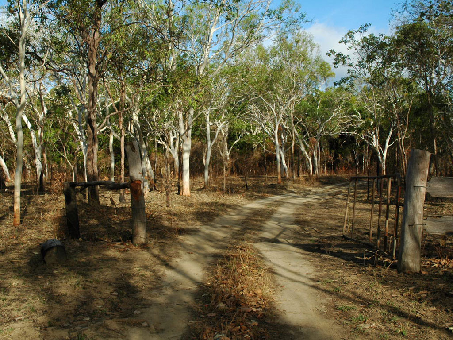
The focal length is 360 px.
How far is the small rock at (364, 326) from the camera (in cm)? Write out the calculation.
Edge pixels: (357, 326), (370, 326)
Physical size ≈ 14.9 cm
Size in the image = 370 − 357 = 13 px
Depth = focal length × physical size ÷ size in the image = 360 × 14.9 ÷ 13 = 412.6 cm
